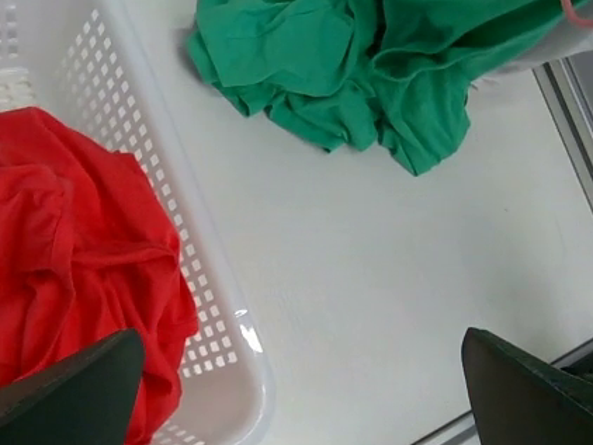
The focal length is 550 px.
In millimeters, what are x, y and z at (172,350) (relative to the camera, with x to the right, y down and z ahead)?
(-78, 80, 342)

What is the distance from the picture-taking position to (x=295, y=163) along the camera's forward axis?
527mm

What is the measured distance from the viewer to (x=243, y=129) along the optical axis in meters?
0.51

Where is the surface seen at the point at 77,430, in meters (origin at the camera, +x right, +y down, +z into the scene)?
(-0.044, 0.041, 0.107)

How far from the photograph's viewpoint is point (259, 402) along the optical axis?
0.32 metres

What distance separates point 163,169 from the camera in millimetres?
353

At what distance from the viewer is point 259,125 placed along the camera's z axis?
52.0 centimetres

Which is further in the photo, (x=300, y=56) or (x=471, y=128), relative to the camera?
(x=471, y=128)

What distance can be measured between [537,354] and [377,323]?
22.3cm

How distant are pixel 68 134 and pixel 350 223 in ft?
0.92

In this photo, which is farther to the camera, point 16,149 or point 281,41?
point 281,41

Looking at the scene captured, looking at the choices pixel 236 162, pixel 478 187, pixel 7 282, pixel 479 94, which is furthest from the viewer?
pixel 479 94

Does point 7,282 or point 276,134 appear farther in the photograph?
point 276,134

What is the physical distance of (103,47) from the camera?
37.3 centimetres

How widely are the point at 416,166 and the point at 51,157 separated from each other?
0.38 meters

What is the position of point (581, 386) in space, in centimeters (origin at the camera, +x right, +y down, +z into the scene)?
(5.2, 3.0, 9.7)

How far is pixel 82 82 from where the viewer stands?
0.40 metres

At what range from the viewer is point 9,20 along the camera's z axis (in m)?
0.39

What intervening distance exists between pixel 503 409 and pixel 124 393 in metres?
0.09

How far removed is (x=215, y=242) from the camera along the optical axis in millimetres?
346

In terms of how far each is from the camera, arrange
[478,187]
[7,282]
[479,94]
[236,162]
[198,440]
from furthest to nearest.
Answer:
[479,94]
[478,187]
[236,162]
[198,440]
[7,282]

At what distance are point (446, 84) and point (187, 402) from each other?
39.4 centimetres

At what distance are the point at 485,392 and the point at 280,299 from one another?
0.35 m
